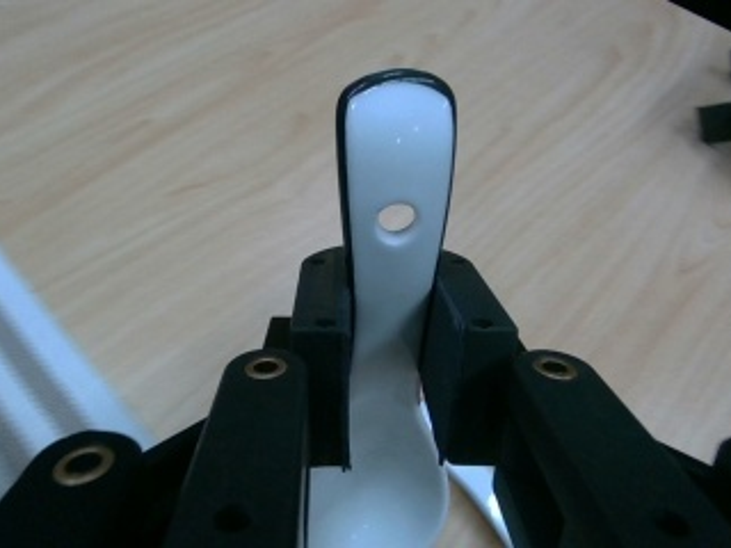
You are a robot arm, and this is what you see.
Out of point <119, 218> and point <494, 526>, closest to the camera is point <494, 526>.
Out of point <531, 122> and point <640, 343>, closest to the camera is point <640, 343>.
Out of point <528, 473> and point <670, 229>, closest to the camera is point <528, 473>.
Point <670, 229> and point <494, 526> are 0.199 m apart.
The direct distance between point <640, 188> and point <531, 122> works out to 0.078 m.
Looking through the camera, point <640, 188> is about 0.306 m away.
